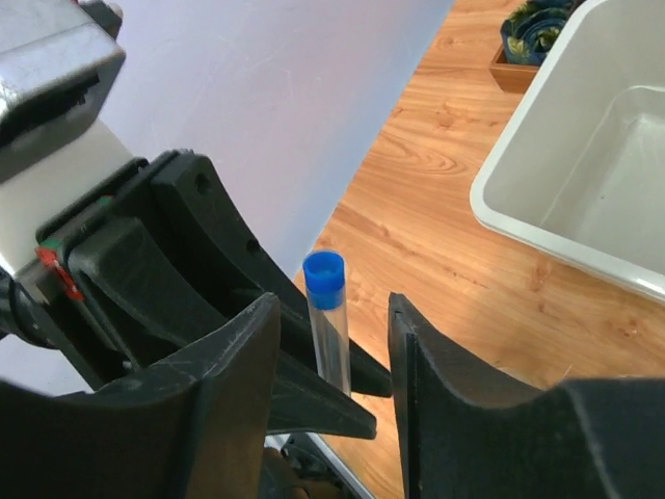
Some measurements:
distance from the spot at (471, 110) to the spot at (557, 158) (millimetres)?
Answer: ~207 mm
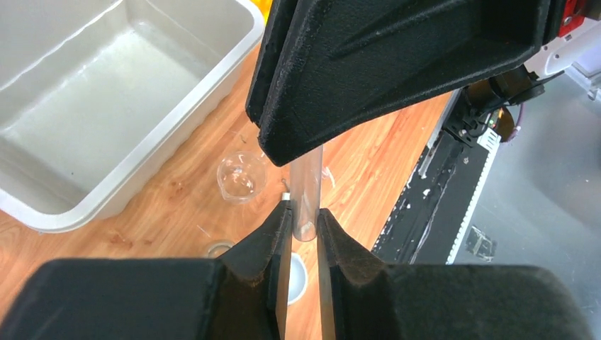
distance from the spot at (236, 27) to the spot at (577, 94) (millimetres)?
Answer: ~775 mm
